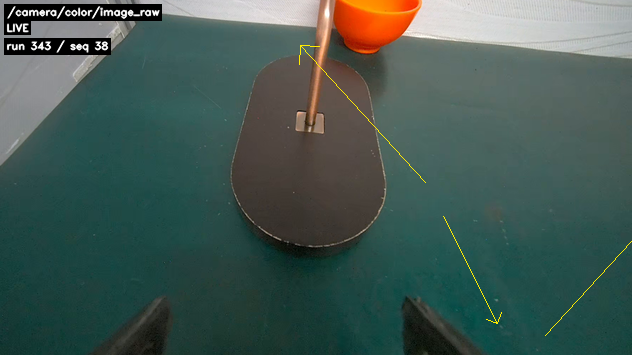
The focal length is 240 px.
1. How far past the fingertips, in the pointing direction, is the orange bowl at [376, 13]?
9.9 in.
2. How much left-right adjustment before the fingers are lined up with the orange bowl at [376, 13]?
Right by 3.9 in.
